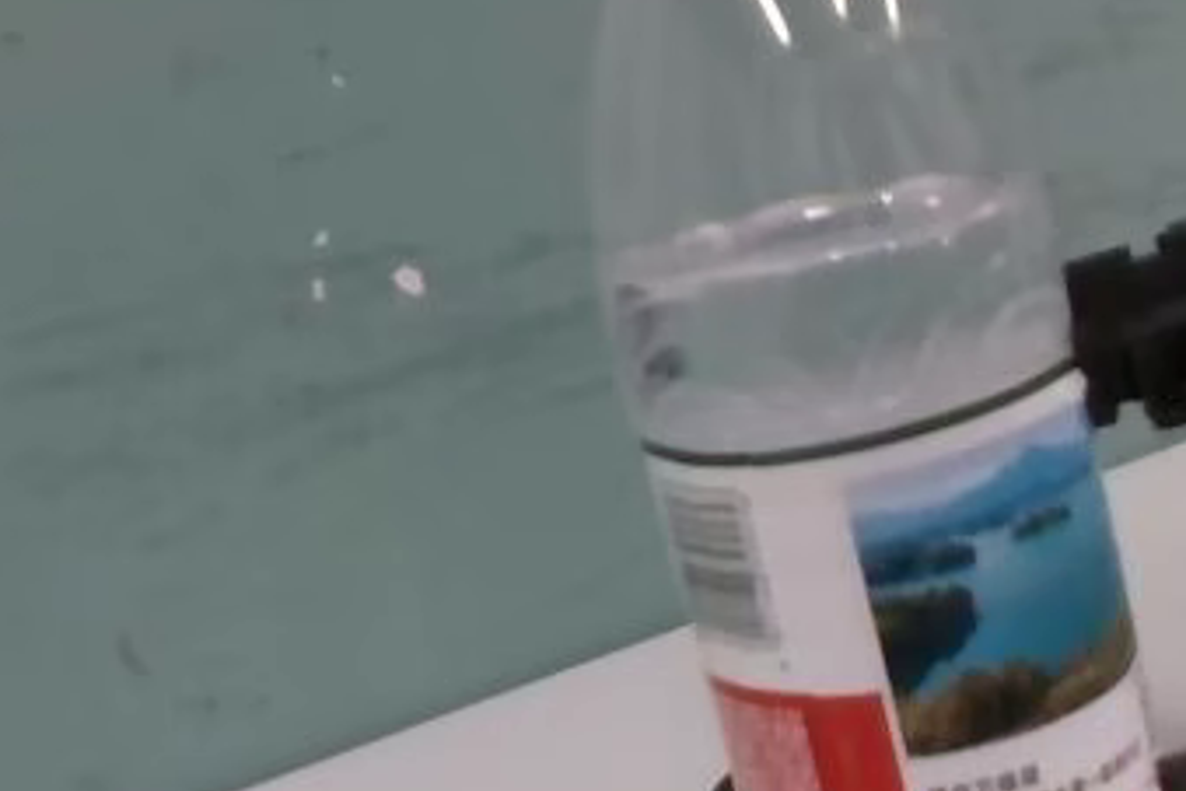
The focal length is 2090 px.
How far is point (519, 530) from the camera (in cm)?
60.6
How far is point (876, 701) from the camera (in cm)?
29.4
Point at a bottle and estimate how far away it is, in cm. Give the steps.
Location: (823, 236)
Edge pixels: (636, 432), (1065, 345)
Size in pixels = √((1065 - 636)² + (432 - 345)²) = 438 px
Real size ≈ 6.0 cm
Distance from the camera = focal length · real size / size in pixels = 2090 · 6.0 / 438 = 28.6 cm
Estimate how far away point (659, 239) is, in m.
0.298
